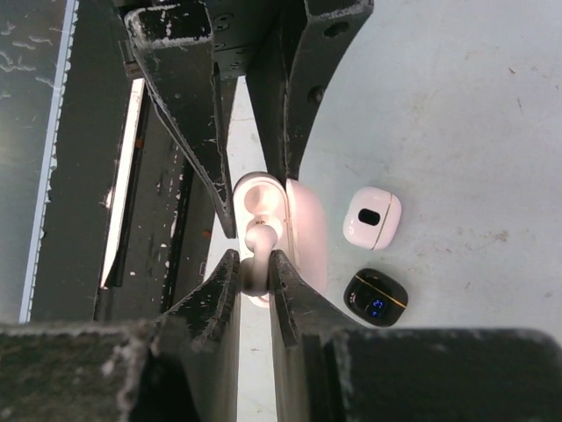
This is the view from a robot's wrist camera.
Seen from the camera, point (416, 183) lies at a depth of 35.6 cm.
Of point (4, 359) and point (64, 56), the one with the larger depth is point (64, 56).
The depth of point (500, 51) is 35.7 cm.
In camera coordinates, point (75, 221) has a depth of 33.2 cm.
